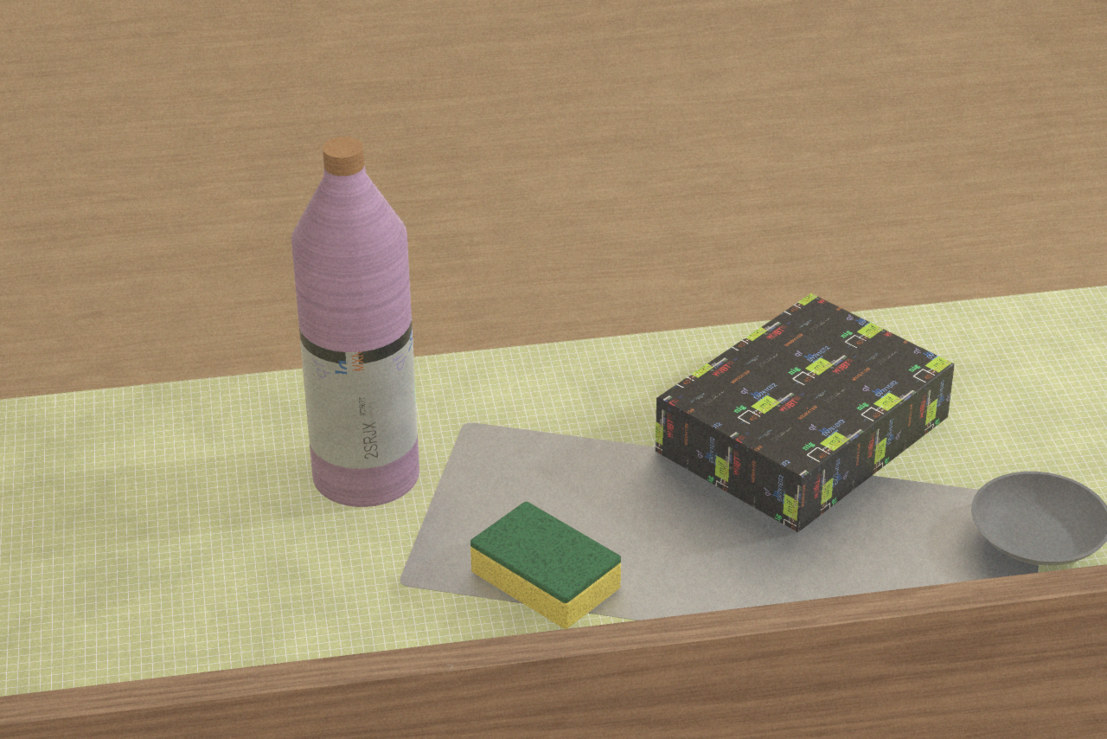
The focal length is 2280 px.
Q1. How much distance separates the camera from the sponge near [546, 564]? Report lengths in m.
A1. 1.73

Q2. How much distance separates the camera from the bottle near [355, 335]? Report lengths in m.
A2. 1.74

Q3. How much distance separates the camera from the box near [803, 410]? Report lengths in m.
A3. 1.84

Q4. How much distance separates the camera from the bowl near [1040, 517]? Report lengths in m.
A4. 1.82

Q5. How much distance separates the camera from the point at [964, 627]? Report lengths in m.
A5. 1.17

